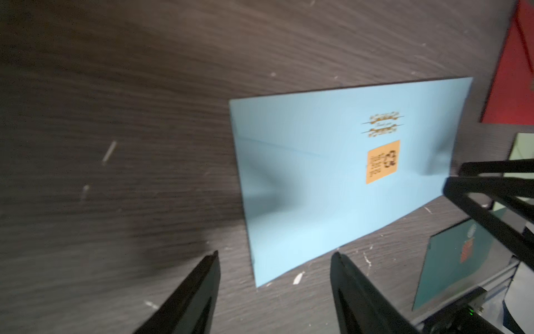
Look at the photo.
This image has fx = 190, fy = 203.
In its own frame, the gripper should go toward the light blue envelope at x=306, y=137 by 2.2 centimetres right and 5.0 centimetres up.
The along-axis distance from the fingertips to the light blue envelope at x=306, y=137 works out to 4.4 centimetres.
